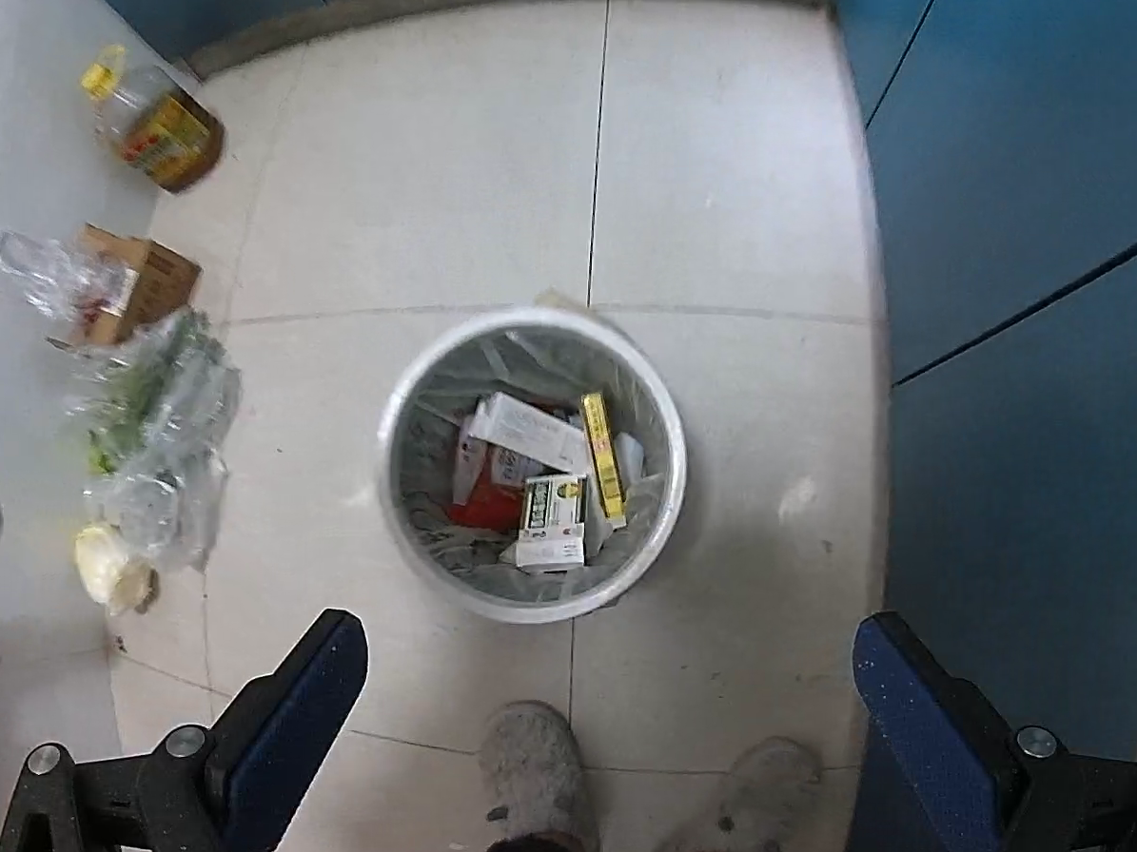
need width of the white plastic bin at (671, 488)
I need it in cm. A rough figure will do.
Approximately 25cm.
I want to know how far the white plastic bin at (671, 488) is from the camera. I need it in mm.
The camera is 438mm from the white plastic bin at (671, 488).
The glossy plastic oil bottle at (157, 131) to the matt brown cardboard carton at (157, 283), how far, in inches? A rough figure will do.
approx 11in
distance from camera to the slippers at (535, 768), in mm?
The camera is 615mm from the slippers at (535, 768).
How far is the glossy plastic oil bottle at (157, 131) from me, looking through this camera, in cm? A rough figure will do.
The glossy plastic oil bottle at (157, 131) sits about 67cm away.
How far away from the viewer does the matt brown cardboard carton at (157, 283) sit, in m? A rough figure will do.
0.71m, roughly.
